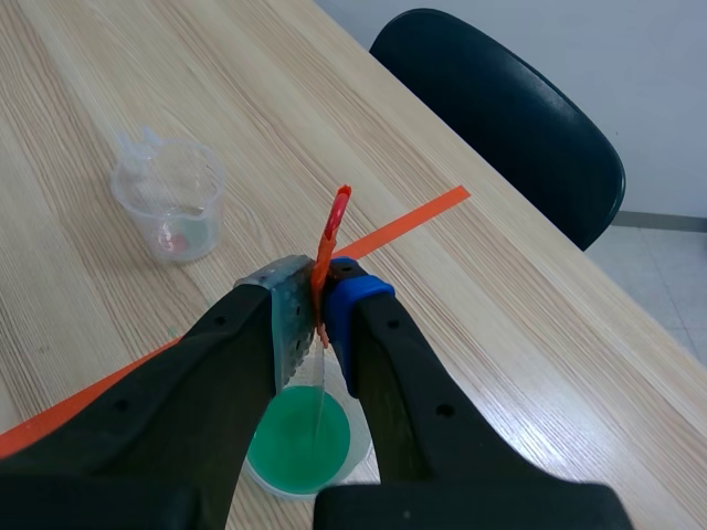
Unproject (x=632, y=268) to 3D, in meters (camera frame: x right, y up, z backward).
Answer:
(0.953, -0.021, -1.496)

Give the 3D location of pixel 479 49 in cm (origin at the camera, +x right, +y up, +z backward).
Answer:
(16.8, 29.9, -59.9)

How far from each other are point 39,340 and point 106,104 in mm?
300

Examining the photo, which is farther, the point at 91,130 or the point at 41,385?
the point at 91,130

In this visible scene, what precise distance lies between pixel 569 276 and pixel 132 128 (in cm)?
54.0

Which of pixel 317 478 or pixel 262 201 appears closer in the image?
pixel 317 478

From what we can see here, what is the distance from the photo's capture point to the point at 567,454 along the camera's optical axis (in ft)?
1.29

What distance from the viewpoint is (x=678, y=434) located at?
16.68 inches

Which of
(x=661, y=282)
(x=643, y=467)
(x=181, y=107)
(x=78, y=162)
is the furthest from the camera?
(x=661, y=282)

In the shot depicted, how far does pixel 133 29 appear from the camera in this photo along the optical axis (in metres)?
0.59

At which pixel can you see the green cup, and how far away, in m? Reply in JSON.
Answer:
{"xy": [296, 445], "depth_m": 0.349}

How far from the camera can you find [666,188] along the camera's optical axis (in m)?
1.41

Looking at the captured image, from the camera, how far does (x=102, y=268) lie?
0.41m

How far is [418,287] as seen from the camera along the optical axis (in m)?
0.46

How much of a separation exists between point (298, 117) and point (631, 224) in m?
1.47

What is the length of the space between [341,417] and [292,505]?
0.249 feet

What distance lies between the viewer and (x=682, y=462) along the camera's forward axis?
1.342 ft

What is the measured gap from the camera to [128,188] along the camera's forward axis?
379 mm
